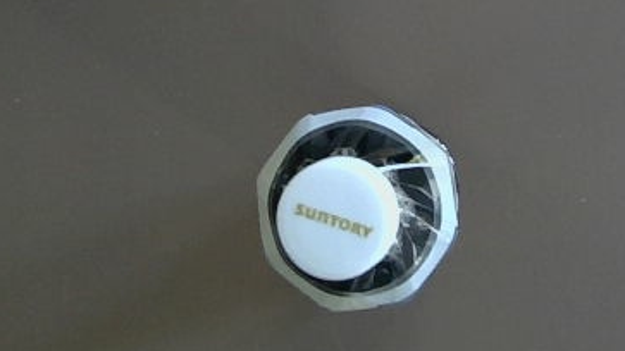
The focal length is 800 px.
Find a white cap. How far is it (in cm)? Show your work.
Position in the image: (340, 207)
Edges: (276, 218), (398, 218)
Size in pixels = 398 − 276 = 122 px
Real size ≈ 3.2 cm
Depth = focal length × real size ÷ size in pixels = 800 × 3.2 ÷ 122 = 21.0 cm
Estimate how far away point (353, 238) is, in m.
0.202
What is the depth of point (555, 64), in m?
0.406
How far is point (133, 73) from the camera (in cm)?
42.9
